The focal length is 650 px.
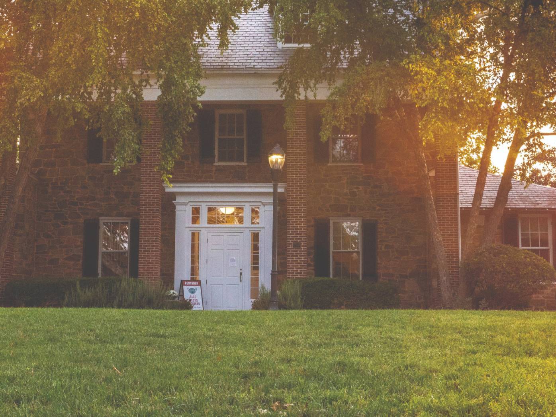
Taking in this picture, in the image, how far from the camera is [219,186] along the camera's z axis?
16577 millimetres

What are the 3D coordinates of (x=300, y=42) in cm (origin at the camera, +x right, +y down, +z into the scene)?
(53, -403, 1587)

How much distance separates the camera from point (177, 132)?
557 inches

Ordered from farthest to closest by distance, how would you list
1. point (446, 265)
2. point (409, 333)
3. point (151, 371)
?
point (446, 265)
point (409, 333)
point (151, 371)

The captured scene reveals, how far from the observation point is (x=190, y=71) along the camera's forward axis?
45.2ft

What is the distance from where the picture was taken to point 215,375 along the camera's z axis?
516 centimetres

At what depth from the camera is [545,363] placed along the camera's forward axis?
232 inches

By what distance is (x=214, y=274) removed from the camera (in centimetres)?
1674

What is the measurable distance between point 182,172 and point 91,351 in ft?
37.1

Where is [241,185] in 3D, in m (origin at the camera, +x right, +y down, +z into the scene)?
(-0.93, -0.58, 16.60)

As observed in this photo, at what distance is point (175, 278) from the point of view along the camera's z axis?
16629 mm

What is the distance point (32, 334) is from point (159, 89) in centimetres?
993

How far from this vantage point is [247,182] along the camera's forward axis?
673 inches

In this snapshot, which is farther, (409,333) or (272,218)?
(272,218)

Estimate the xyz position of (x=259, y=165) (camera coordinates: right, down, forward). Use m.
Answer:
(-0.51, -1.14, 17.27)

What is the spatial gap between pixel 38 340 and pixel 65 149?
1128 cm

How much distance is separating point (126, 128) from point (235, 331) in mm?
6622

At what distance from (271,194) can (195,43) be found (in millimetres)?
4294

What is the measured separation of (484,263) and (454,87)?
13.9 ft

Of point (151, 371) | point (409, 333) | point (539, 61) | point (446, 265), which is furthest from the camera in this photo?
point (446, 265)

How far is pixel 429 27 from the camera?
45.1 feet

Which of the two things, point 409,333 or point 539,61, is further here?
point 539,61
